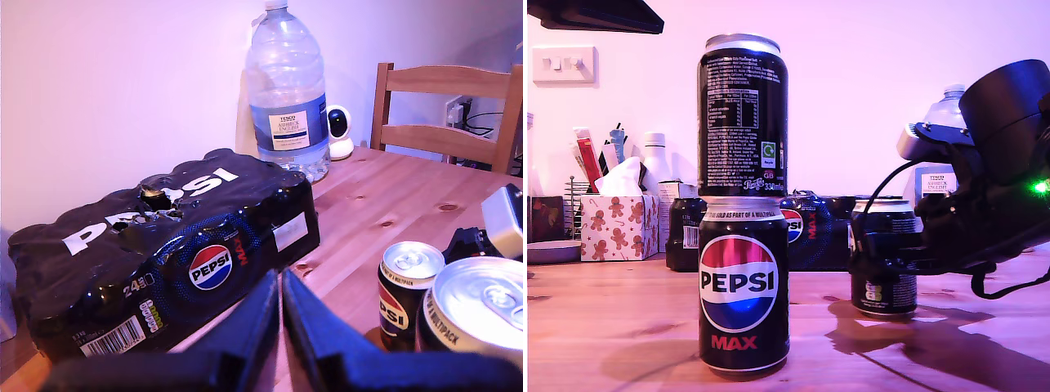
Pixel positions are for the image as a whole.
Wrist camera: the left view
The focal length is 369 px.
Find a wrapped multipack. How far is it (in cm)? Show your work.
Pixel: (162, 253)
Edges: (26, 317), (312, 200)
Apparent span = sqrt((312 - 26)^2 + (317 - 200)^2) = 309 px
Physical span ≈ 37.2 cm
Depth = focal length * physical span / apparent span = 369 * 37.2 / 309 = 44.4 cm
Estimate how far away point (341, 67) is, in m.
0.903
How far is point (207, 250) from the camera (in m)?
0.455
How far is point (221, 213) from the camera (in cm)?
48.3
